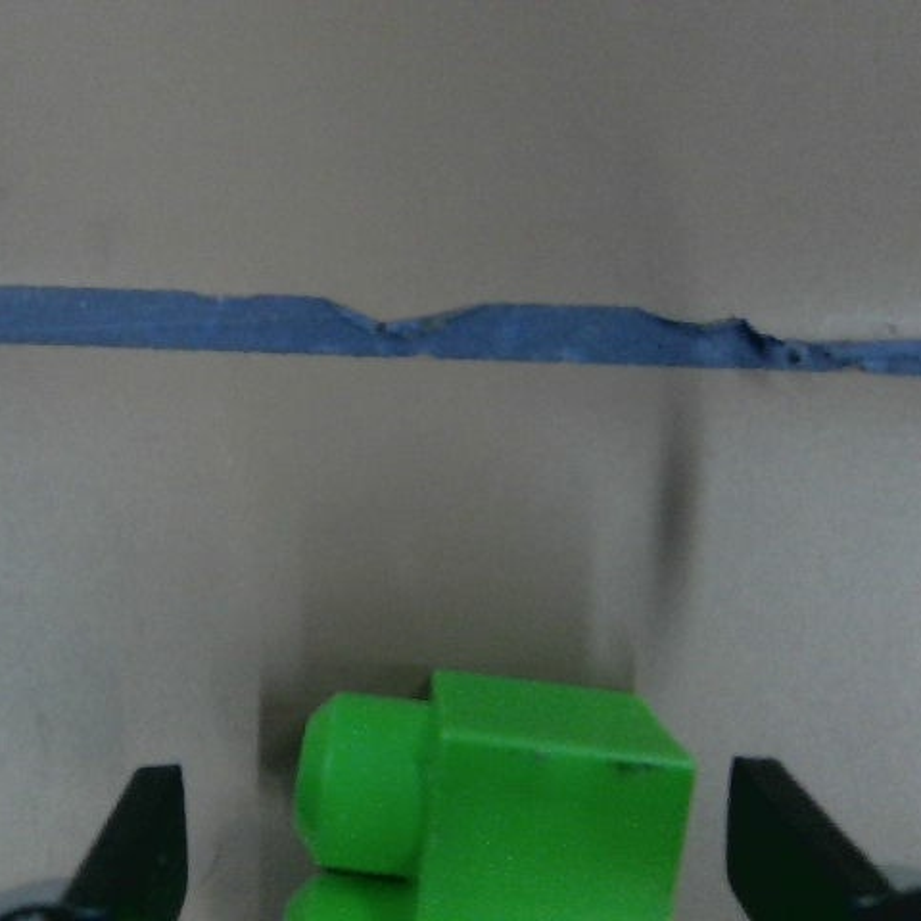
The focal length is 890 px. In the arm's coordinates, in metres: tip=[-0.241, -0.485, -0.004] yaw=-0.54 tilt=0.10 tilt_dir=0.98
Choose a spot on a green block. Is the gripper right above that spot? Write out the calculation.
Green block: pixel (503, 797)
Going straight down, the gripper lands at: (451, 781)
Error right in the image ≈ 0.005 m
Error up in the image ≈ 0.009 m
Image right, in the arm's axes = (cos(yaw), sin(yaw)) = (cos(-0.54), sin(-0.54)) = (0.858, -0.514)
Image up, in the arm's axes = (-sin(yaw), cos(yaw)) = (0.514, 0.858)
Move = error right · image right + error up · image up = 0.005 · (0.858, -0.514) + 0.009 · (0.514, 0.858) = (0.009, 0.005) m
Goal = tip + move = (-0.241, -0.485) + (0.009, 0.005) = (-0.232, -0.480) m
Length of the move = √(0.009² + 0.005²) = 0.010 m
Lined up (within 0.02 m)? 0.010 < 0.02, so yes
